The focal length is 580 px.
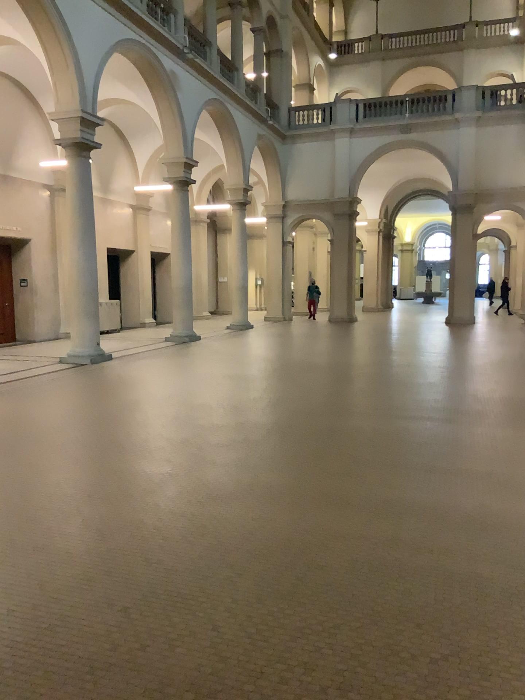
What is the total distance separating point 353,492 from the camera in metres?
4.25

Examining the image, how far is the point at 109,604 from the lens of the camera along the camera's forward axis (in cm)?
280

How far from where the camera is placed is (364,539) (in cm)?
350

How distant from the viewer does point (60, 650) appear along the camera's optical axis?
244 centimetres

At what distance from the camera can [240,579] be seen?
303 cm

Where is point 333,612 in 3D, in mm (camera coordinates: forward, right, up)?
(2729, 339, -1269)

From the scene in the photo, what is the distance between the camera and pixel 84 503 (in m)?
4.05

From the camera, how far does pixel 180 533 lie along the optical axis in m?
3.56

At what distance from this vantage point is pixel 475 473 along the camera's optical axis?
15.1 feet

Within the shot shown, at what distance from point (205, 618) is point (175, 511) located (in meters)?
1.26

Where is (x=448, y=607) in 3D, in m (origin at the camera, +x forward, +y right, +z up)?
(2.77, 0.89, -1.26)

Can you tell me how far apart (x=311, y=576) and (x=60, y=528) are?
64.9 inches

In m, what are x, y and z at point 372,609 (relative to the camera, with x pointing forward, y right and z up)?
(2.75, 0.52, -1.26)

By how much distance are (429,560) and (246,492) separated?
57.8 inches

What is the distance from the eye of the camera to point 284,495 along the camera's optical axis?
420 centimetres
